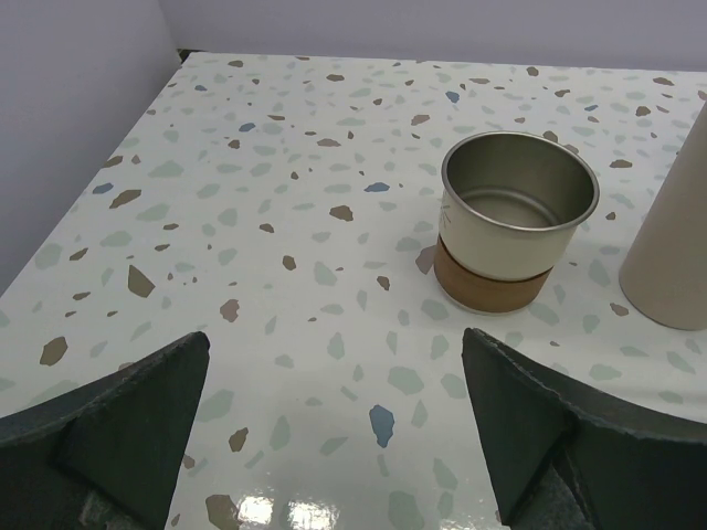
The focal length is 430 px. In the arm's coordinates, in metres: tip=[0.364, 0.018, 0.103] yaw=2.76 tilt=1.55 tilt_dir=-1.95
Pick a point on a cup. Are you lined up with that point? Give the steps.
Cup: pixel (519, 195)
Going straight down, the gripper lands at: (351, 434)
Offset right in the image: about 0.106 m
Offset up in the image: about 0.128 m
Image right, in the arm's axes = (cos(yaw), sin(yaw)) = (cos(2.76), sin(2.76)) = (-0.928, 0.372)
Image up, in the arm's axes = (-sin(yaw), cos(yaw)) = (-0.372, -0.928)
Move = offset right * image right + offset up * image up = 0.106 * (-0.928, 0.372) + 0.128 * (-0.372, -0.928) = (-0.146, -0.079) m
Goal = tip + move = (0.364, 0.018) + (-0.146, -0.079) = (0.218, -0.061) m
Length of the move = sqrt((-0.146)^2 + (-0.079)^2) = 0.166 m
Lined up (within 0.02 m)? 0.166 >= 0.02, so no
